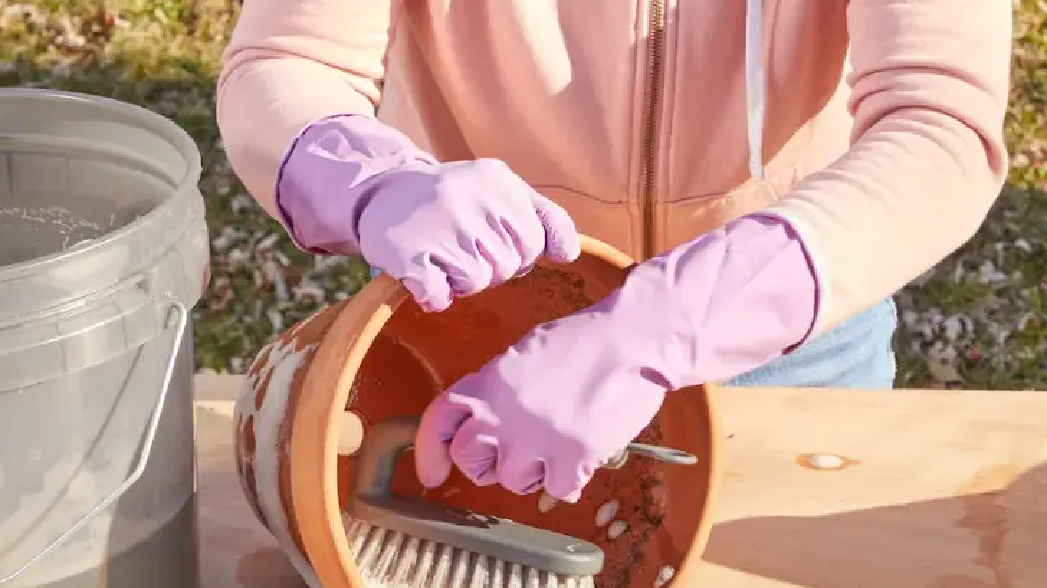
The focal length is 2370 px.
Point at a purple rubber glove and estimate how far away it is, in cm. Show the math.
Pixel: (623, 360)
Endpoints: (420, 478), (806, 255)
Size in the image = √((806 − 420)² + (478 − 255)²) = 446 px
True size ≈ 22.8 cm
Depth = focal length × true size ÷ size in the image = 2370 × 22.8 ÷ 446 = 121.2 cm
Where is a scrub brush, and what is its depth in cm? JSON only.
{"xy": [465, 561], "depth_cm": 130.5}
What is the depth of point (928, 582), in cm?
133.7
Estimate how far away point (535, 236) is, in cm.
120.5
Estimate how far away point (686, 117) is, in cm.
150.8
